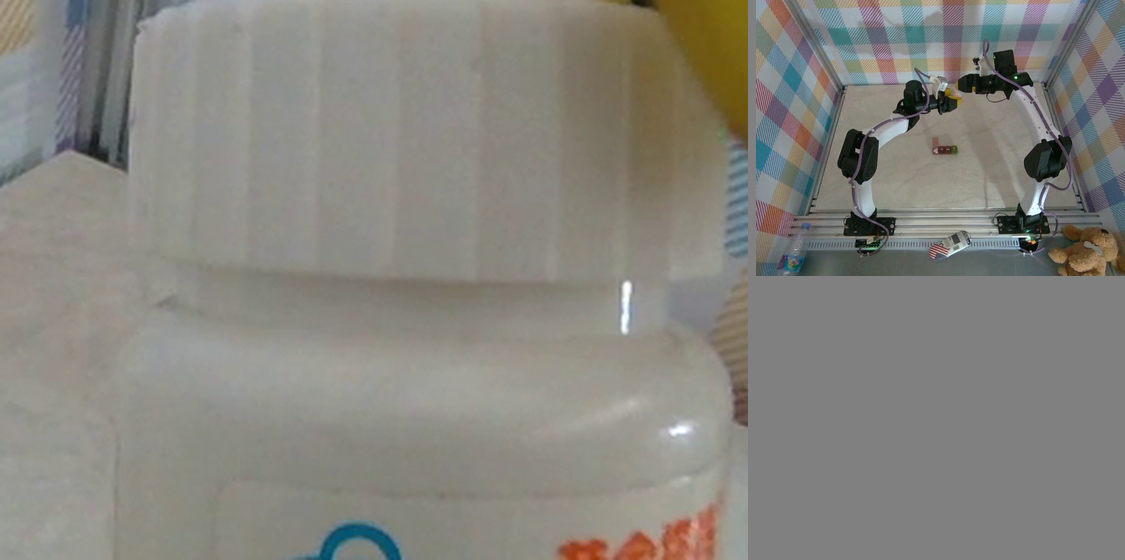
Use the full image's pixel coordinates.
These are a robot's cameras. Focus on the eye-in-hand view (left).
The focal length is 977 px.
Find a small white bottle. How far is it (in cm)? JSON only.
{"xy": [414, 470], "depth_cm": 4.8}
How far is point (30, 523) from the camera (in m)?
0.412
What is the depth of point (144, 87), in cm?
5.9
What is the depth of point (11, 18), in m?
0.602
